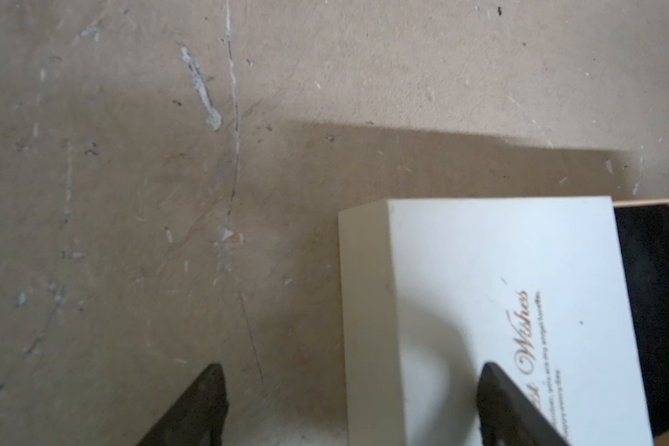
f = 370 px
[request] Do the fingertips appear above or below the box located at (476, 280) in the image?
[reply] Below.
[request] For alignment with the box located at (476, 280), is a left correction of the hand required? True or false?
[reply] False.
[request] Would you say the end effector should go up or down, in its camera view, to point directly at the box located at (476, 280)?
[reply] up
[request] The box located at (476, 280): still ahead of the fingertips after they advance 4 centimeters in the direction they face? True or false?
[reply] False.
